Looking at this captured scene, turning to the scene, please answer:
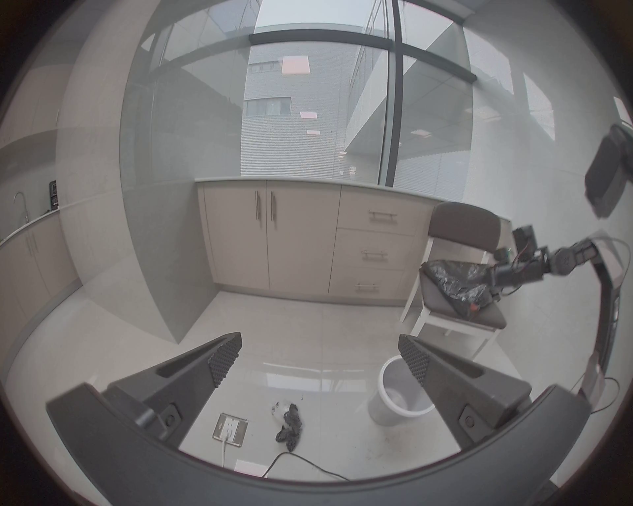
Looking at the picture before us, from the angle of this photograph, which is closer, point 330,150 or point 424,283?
point 424,283

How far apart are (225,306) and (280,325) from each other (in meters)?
0.407

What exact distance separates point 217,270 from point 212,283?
0.112 meters

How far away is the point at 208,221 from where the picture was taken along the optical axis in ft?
2.897

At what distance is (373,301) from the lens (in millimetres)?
1159

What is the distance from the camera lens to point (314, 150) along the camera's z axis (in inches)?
46.87

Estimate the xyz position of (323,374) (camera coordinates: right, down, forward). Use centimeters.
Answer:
(3.5, 57.3, 69.4)

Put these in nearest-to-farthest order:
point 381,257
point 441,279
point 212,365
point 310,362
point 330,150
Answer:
point 212,365 < point 441,279 < point 310,362 < point 381,257 < point 330,150

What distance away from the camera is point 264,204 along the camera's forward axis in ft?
2.759

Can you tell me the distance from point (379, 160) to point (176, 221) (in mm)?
1410

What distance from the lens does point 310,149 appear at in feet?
3.898

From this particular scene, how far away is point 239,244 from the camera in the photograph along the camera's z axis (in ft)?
3.089

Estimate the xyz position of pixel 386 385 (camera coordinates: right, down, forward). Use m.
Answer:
(0.308, 0.580, 0.593)

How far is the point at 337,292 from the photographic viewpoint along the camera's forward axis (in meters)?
1.059

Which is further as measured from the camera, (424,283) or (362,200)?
(362,200)

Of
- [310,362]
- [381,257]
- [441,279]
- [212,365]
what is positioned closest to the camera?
[212,365]

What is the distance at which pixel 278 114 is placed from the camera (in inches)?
42.32

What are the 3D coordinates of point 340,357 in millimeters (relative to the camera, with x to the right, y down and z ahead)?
(122, 539, 781)

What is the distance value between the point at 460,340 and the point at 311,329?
989mm

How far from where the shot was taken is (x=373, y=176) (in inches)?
49.17

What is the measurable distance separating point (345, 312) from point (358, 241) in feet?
1.627

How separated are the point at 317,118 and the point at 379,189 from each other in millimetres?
818

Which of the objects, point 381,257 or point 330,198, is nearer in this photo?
point 330,198
